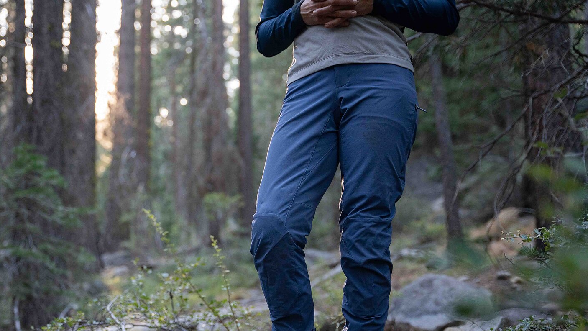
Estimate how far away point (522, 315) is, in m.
2.439
